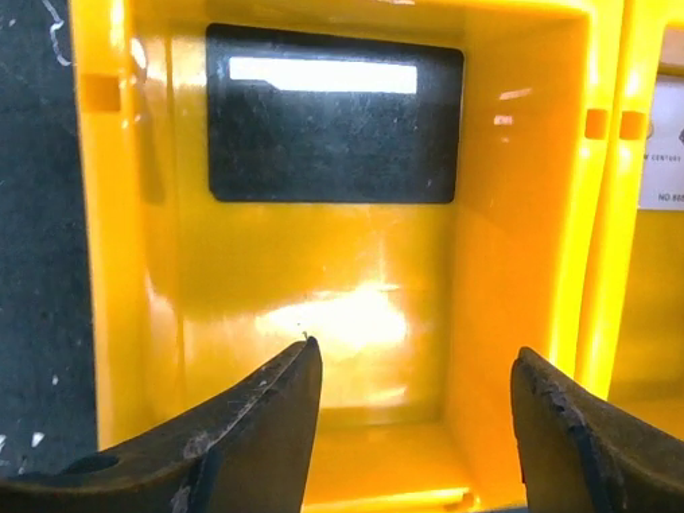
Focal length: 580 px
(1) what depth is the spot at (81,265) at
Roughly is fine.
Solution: Around 0.20 m.
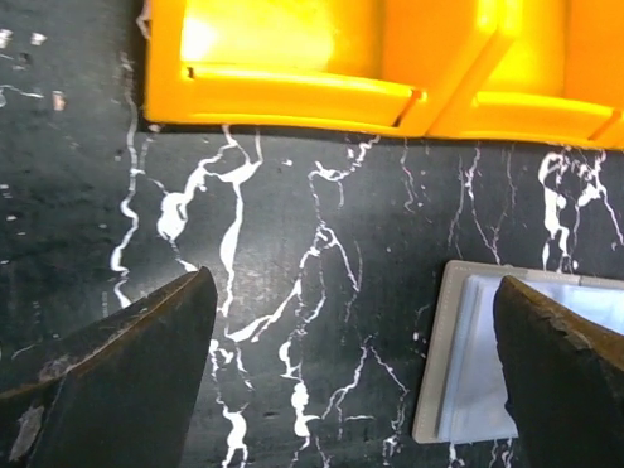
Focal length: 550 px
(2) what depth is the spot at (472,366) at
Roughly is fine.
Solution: Around 0.30 m.
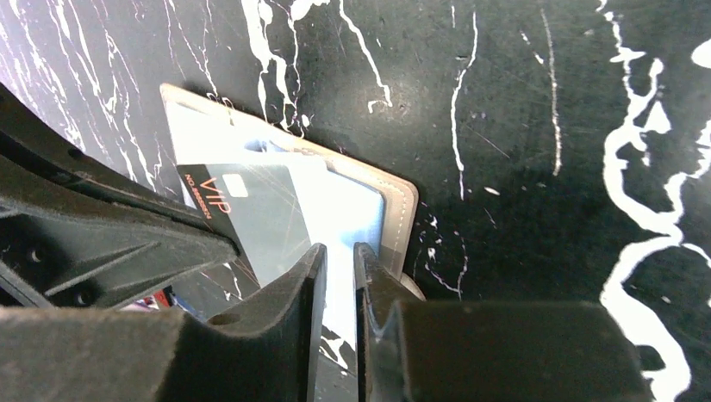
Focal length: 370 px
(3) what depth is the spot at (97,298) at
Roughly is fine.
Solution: Around 0.18 m.
